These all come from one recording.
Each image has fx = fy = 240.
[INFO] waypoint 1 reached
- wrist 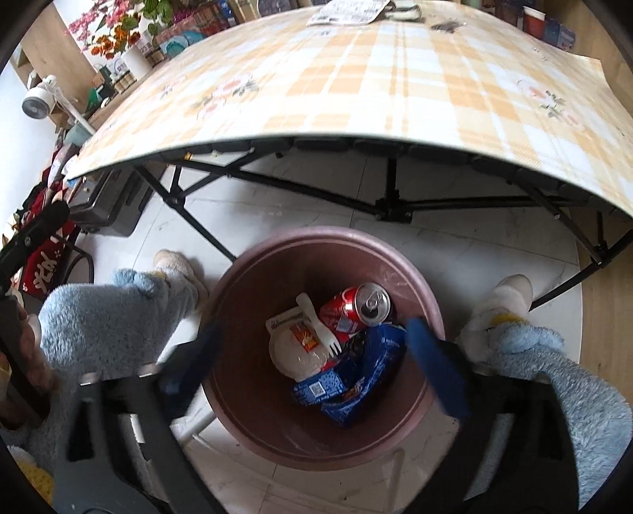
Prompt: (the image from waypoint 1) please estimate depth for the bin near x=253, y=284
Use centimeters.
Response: That's 30.3 cm.

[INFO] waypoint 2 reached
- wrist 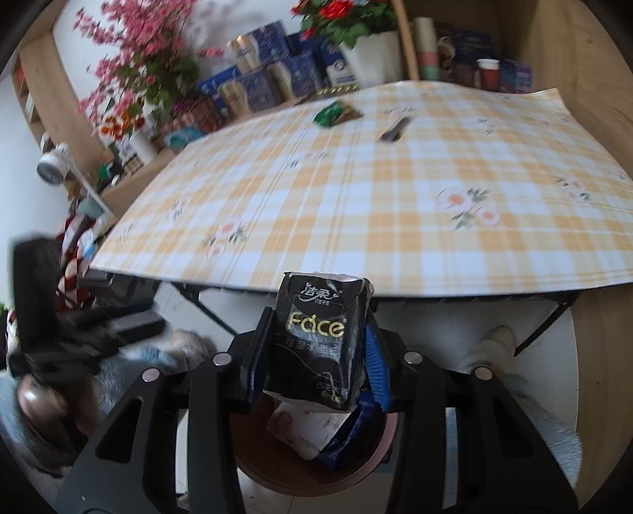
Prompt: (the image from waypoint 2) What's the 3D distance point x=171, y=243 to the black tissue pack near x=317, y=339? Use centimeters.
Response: Roughly 31.6 cm.

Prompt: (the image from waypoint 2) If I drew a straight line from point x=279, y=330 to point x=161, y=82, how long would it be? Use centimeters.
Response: ~123.5 cm

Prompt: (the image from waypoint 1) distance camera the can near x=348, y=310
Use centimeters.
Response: I'd say 29.2 cm.

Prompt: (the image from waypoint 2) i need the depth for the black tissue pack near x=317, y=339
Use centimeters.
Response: Looks like 10.2 cm.

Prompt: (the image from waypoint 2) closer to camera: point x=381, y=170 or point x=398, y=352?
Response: It's point x=398, y=352.

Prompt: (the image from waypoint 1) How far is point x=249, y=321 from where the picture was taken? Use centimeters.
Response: It's roughly 32.7 cm from the lens.

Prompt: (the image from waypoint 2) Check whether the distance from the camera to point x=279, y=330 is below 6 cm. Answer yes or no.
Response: no

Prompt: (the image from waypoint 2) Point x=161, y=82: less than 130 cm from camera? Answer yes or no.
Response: yes

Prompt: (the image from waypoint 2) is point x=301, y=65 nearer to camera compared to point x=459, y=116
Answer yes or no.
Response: no

